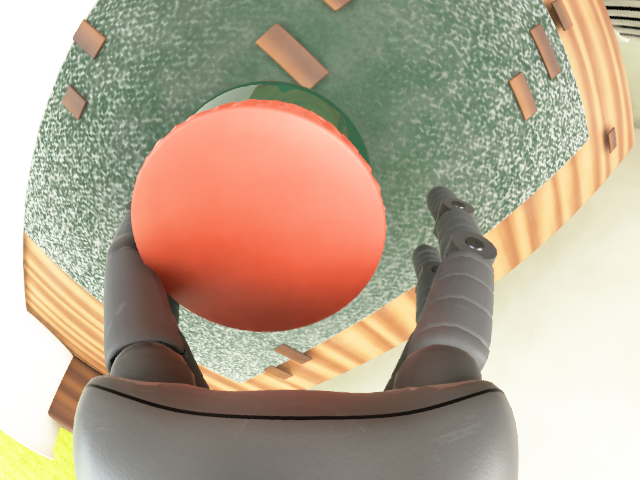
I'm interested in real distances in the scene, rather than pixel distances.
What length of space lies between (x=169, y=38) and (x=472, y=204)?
277mm

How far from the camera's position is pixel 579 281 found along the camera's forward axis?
69.4 cm

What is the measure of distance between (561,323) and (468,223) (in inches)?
43.27

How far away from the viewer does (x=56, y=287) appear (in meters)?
0.25

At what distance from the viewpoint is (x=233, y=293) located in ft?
0.23

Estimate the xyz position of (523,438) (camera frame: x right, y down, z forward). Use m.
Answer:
(0.699, 0.682, 0.529)

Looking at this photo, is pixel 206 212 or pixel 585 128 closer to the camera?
pixel 206 212

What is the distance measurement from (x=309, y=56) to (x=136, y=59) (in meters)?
0.13

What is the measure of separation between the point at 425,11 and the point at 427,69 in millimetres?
45

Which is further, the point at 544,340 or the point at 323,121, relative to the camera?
the point at 544,340

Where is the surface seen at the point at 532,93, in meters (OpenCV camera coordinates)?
(0.183, -0.126, 0.151)

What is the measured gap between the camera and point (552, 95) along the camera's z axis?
0.488ft

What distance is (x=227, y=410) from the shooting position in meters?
0.03

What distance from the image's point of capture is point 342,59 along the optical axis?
0.14 m

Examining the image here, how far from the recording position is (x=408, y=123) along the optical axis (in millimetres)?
171

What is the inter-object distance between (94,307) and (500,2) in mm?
565

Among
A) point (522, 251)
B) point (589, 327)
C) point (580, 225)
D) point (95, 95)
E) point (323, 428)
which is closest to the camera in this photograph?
point (323, 428)

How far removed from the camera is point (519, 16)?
0.11 meters

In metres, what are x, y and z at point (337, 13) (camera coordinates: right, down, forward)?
(0.011, -0.146, 0.127)

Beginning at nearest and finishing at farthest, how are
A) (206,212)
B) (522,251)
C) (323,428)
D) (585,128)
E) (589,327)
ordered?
(323,428) < (206,212) < (585,128) < (522,251) < (589,327)

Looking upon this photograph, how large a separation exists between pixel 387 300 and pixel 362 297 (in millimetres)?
29

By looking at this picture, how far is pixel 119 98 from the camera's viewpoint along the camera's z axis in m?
0.14

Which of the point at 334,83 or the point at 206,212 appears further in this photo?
the point at 334,83
